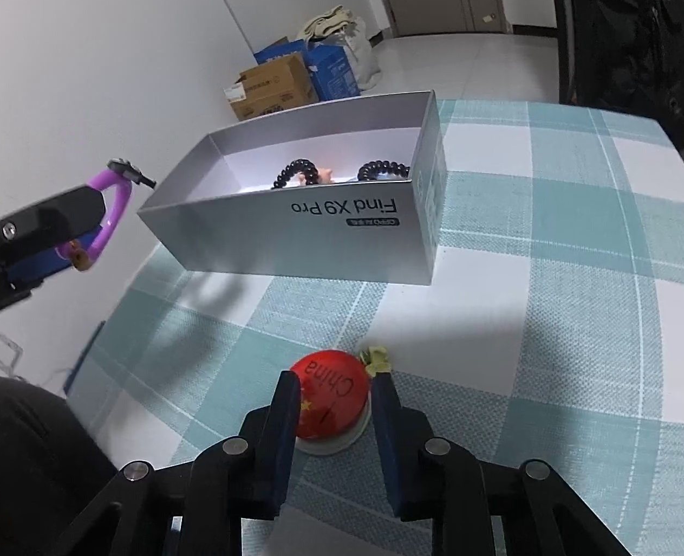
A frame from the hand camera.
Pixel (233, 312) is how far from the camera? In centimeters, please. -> Measured from the camera, pixel (233, 312) is 19.4 cm away.
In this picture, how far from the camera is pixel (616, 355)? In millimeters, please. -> Relative to the camera, pixel (616, 355) sits at a depth of 106 mm.
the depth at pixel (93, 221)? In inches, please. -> The depth of pixel (93, 221) is 3.8 in.
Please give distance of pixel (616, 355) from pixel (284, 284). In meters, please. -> The real-world distance between pixel (616, 355) and pixel (284, 284) is approximately 0.180 m.
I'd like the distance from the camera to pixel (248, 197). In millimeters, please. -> The range from the camera to pixel (248, 197) is 148 mm.
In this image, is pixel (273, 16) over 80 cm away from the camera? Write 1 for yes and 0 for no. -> 1
